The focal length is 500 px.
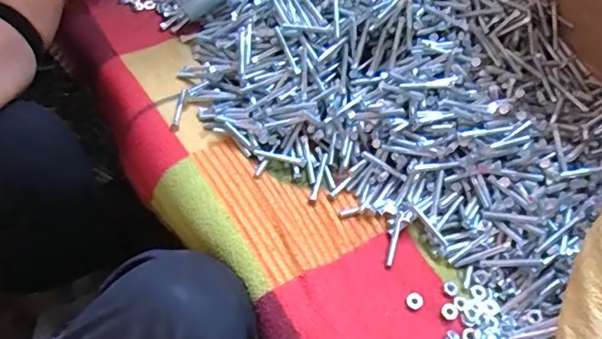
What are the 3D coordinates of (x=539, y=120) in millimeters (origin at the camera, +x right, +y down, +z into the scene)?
(249, -51, 519)

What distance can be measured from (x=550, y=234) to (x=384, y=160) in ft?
0.568

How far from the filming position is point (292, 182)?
1.776 feet

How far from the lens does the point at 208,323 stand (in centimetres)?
39.4

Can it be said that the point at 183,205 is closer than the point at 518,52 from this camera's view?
Yes

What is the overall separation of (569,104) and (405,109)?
0.636ft

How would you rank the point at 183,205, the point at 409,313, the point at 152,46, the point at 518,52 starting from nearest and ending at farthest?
1. the point at 409,313
2. the point at 183,205
3. the point at 518,52
4. the point at 152,46

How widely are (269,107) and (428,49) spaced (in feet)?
0.619

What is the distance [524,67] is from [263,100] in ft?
0.990

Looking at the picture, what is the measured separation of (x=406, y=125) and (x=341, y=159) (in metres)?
0.078

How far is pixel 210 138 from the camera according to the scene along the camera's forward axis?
55.3 centimetres

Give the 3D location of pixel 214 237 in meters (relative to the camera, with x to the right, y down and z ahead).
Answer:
(-0.086, 0.067, 0.493)

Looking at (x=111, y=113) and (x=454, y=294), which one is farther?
(x=111, y=113)

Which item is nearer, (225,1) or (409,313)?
(409,313)

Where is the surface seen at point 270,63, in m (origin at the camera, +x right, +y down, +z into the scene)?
(-0.035, -0.121, 0.565)

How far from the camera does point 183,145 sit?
0.550m

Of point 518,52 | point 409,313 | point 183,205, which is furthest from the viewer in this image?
point 518,52

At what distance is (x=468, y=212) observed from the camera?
509 mm

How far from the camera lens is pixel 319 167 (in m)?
0.540

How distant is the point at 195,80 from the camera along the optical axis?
598mm

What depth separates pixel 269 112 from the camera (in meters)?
0.555

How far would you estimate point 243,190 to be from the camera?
20.48 inches

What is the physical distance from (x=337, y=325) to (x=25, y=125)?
0.382 m
